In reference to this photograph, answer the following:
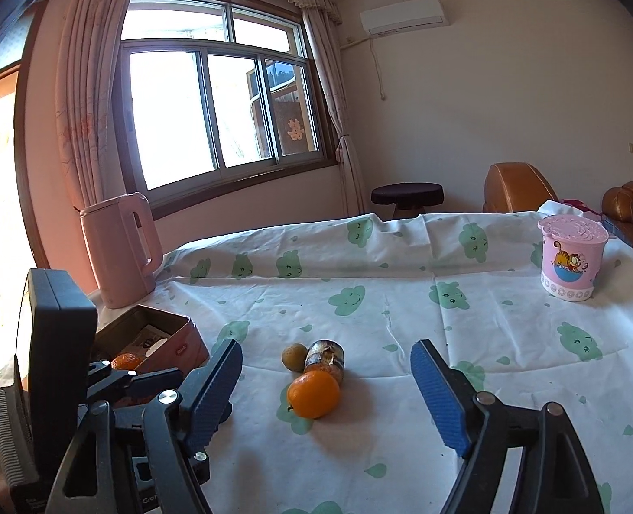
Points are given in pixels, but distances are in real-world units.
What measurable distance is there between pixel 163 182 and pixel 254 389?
1381mm

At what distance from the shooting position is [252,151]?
1747 millimetres

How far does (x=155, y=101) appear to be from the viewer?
1.09m

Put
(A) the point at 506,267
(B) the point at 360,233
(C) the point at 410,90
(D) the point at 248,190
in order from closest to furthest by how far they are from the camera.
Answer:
(A) the point at 506,267
(B) the point at 360,233
(D) the point at 248,190
(C) the point at 410,90

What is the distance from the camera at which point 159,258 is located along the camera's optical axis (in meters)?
0.47

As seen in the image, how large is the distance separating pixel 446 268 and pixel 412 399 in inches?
8.70

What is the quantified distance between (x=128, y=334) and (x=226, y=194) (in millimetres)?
1293

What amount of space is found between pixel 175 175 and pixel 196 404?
1.52 metres

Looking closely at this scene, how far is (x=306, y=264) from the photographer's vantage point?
1.355 feet

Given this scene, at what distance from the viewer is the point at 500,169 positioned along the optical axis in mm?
1089

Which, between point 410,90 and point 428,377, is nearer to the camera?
point 428,377

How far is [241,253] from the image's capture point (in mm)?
462

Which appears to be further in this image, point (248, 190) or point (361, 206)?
point (361, 206)

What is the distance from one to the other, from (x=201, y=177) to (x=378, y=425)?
5.041 feet

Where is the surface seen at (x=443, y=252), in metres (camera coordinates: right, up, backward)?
(0.178, 0.008, -0.345)

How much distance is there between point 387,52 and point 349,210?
1658 mm

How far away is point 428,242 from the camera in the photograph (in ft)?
1.18

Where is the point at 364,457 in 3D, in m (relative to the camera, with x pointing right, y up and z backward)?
(0.030, -0.130, -0.135)

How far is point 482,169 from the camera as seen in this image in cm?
191.3

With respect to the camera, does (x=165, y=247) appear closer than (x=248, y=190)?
Yes

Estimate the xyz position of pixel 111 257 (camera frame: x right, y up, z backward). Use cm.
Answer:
(-40.9, 0.6, -41.5)

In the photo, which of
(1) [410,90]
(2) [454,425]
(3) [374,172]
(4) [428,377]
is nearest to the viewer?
(2) [454,425]

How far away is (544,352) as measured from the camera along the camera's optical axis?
6.44 inches
